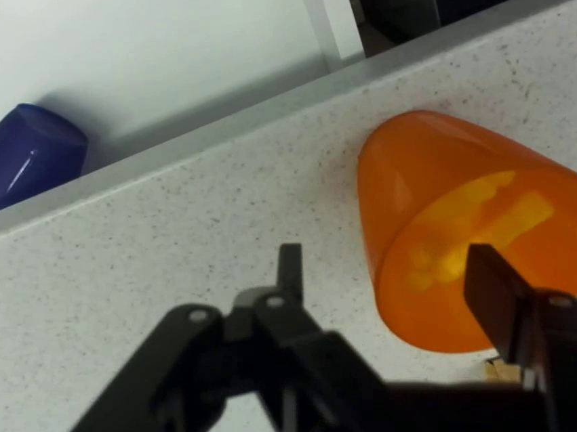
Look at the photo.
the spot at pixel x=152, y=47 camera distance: 13.5 in
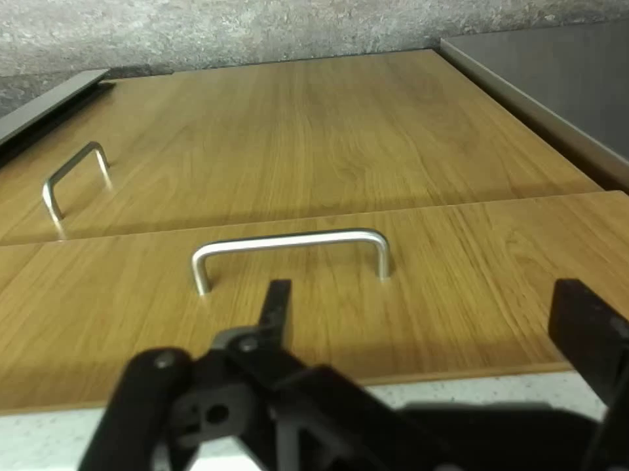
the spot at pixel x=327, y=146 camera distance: 18.7 in
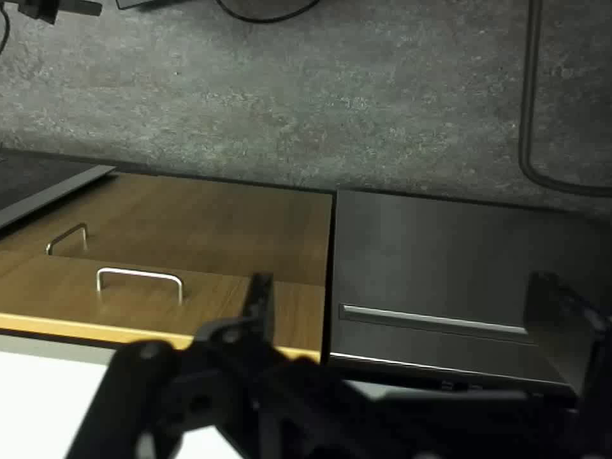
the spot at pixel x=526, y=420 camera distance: 3.5 in
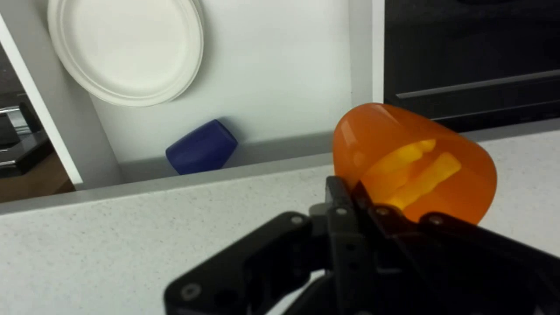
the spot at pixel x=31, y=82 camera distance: 13.6 in
